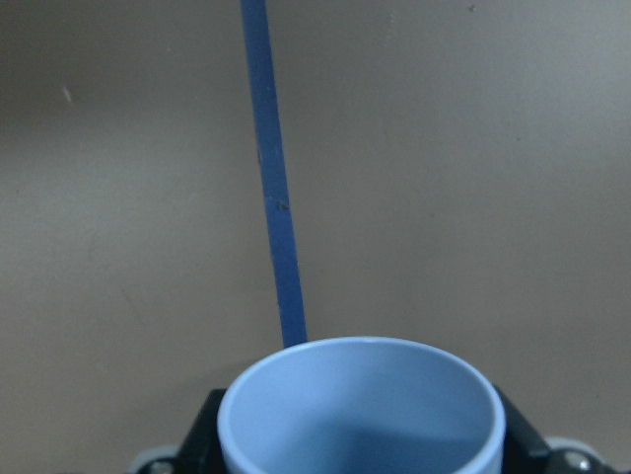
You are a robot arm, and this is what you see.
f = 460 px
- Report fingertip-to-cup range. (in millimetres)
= 3
